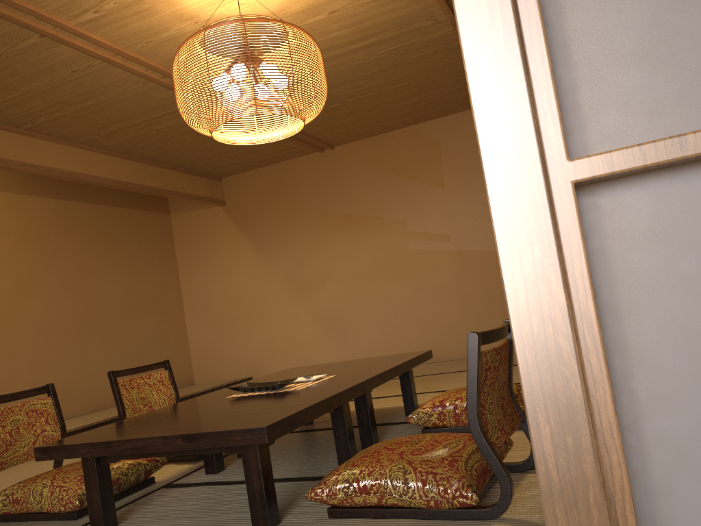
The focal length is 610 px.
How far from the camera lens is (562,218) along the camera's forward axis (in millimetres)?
254

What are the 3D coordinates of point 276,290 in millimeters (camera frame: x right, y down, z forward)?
(-856, 173, 7059)

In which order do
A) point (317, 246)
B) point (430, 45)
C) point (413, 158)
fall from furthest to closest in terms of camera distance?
1. point (317, 246)
2. point (413, 158)
3. point (430, 45)

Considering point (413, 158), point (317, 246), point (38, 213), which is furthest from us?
point (317, 246)

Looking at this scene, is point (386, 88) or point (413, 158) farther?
point (413, 158)

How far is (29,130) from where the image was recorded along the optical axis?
4847 millimetres

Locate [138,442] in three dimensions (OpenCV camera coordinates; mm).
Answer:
(-714, 562, 2045)

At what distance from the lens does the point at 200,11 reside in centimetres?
348

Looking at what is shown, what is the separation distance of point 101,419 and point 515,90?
5604 millimetres

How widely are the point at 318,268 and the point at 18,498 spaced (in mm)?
4520

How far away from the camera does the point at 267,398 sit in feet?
8.40

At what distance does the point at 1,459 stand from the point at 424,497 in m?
2.10

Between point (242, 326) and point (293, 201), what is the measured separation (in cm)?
161

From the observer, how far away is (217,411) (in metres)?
2.40

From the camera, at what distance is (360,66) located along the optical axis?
4.65m

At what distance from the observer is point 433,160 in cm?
634

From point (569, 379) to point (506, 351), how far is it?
6.06ft

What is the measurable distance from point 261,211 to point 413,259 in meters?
1.94

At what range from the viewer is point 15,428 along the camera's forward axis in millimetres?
2927

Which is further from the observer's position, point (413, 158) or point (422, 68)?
point (413, 158)

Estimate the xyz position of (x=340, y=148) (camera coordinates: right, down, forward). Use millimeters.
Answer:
(-110, -1401, 6742)

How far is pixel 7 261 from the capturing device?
5412mm

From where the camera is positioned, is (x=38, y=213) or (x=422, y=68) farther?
(x=38, y=213)
